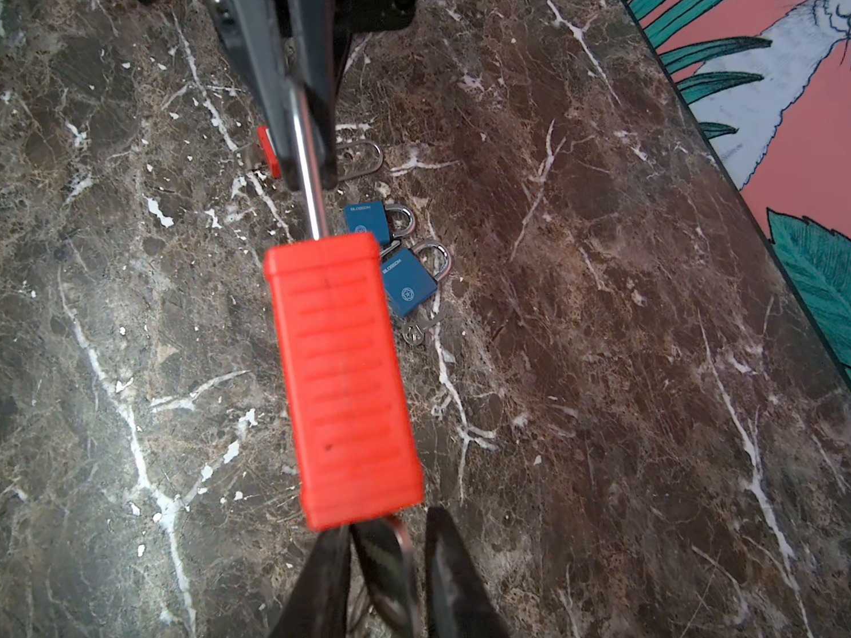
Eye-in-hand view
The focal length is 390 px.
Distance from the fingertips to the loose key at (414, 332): 0.234 m.
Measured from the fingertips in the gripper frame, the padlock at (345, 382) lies 0.006 m left, 0.046 m up and 0.006 m back.
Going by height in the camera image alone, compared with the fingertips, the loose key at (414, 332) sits higher.
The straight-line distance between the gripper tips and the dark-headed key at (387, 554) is 0.024 m.
